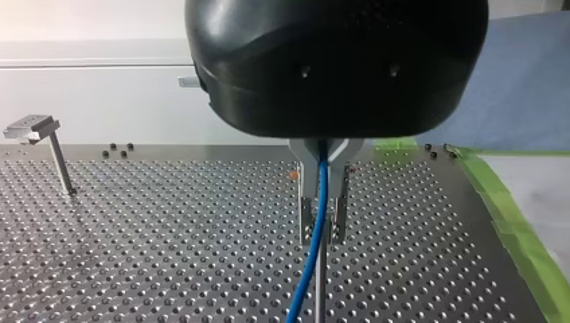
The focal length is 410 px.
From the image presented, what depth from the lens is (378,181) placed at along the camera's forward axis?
58.3 centimetres

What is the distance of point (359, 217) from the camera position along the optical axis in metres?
0.504

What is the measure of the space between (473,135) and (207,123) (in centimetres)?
70.1

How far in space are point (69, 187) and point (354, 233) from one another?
39.1 cm

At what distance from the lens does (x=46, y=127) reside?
49.0cm

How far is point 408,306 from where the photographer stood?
0.380 metres

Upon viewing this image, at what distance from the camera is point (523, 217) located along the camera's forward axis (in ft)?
1.644

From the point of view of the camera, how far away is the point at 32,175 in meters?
0.611

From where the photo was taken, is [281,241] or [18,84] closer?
[281,241]

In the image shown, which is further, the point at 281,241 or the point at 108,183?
the point at 108,183

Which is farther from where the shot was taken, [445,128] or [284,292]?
[445,128]

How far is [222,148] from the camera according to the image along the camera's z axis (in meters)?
0.686

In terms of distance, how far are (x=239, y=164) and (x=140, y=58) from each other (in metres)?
0.643

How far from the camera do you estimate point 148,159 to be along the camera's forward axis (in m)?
0.655

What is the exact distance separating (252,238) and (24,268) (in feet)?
0.784

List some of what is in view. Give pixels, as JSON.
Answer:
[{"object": "blue cable", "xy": [323, 198]}]

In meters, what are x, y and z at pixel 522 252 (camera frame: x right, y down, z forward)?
(0.251, 0.084, 0.442)

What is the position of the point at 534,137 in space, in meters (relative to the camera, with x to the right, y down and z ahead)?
(0.448, -0.067, 0.752)
